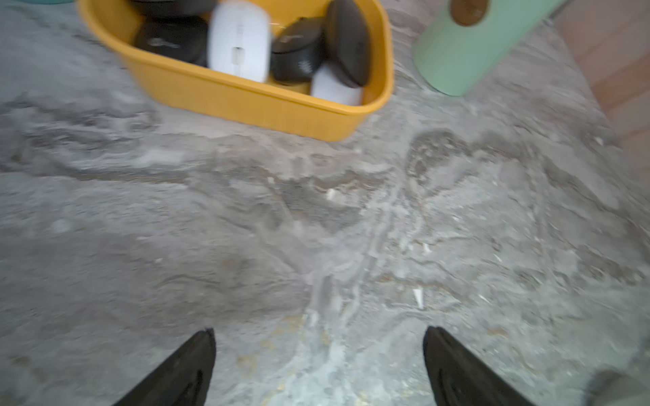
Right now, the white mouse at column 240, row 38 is 8.6 in from the gripper tips.
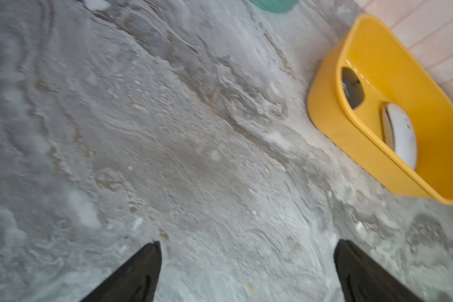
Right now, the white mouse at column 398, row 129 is 11.6 in from the gripper tips.
